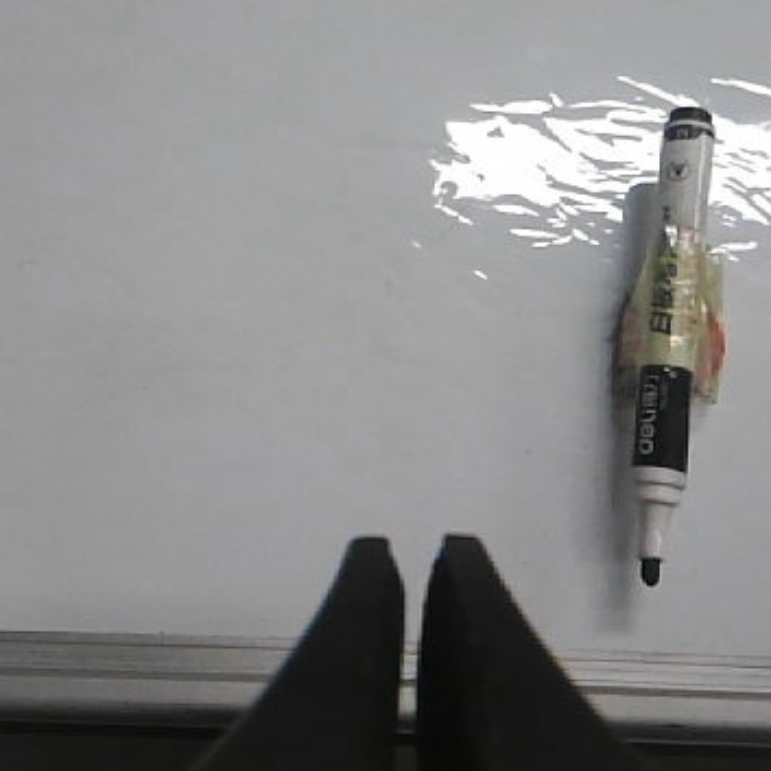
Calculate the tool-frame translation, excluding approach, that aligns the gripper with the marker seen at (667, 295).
Right: 0.071 m and down: 0.029 m

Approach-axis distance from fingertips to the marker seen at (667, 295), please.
About 0.180 m

